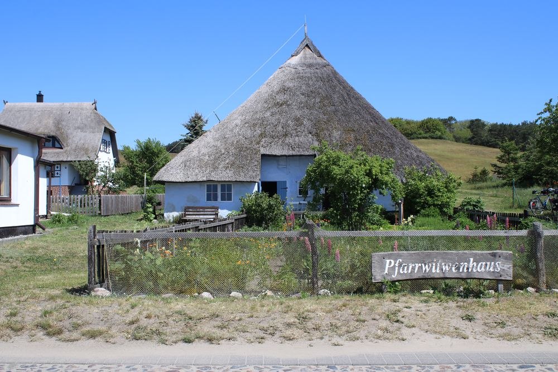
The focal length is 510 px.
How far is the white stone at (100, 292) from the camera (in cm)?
885.2
